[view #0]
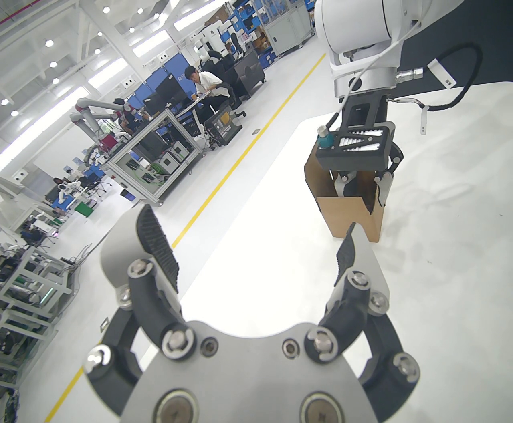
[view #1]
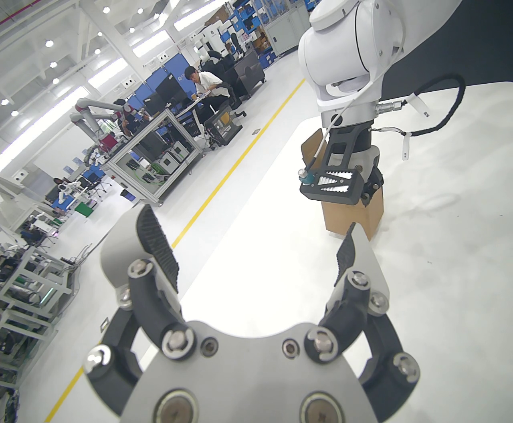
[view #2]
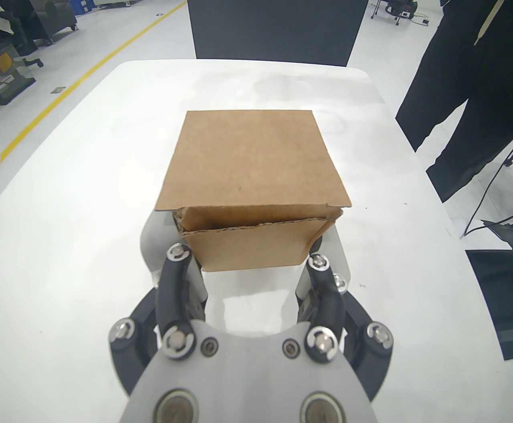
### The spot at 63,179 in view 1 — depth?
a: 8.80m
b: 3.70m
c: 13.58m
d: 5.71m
d

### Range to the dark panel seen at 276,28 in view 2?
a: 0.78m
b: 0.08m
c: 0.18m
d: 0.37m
a

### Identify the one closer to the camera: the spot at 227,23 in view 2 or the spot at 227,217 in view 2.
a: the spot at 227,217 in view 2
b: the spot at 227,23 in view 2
a

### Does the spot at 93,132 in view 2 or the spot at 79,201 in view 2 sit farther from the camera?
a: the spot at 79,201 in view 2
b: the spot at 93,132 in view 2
b

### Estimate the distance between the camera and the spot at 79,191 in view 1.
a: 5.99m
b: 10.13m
a

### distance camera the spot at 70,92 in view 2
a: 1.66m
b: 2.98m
a

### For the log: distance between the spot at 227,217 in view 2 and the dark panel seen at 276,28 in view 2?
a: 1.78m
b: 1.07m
b

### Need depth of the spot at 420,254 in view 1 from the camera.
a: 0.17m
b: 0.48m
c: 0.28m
c

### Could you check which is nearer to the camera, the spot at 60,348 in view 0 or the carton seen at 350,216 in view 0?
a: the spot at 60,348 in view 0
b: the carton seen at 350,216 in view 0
b

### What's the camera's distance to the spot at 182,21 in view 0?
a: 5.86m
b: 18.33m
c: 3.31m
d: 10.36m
a

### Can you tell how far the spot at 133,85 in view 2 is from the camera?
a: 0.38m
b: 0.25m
a

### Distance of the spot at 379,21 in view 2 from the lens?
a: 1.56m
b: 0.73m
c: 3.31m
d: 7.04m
c

